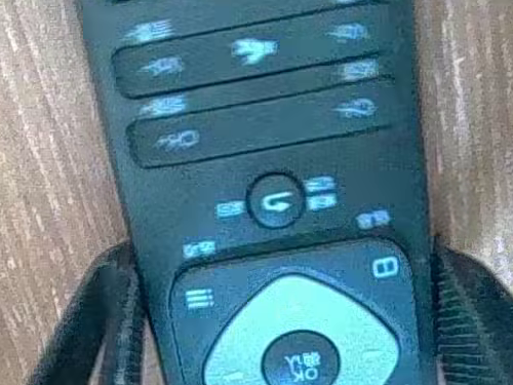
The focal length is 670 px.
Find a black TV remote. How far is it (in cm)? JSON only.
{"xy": [248, 29], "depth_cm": 9.3}
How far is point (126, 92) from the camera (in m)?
0.098
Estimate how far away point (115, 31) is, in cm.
9.5
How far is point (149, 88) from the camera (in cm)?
9.7
